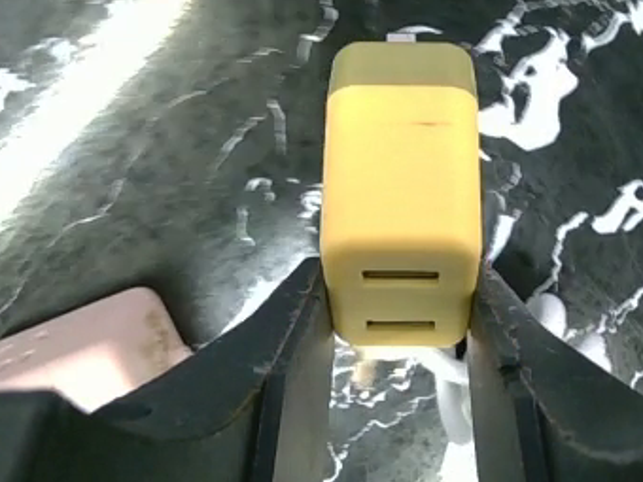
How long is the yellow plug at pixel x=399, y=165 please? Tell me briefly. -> Best guess, 0.056 meters.
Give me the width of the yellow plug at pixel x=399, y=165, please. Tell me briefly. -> 0.026 meters
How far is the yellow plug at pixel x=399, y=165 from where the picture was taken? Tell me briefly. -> Estimated at 0.125 meters.
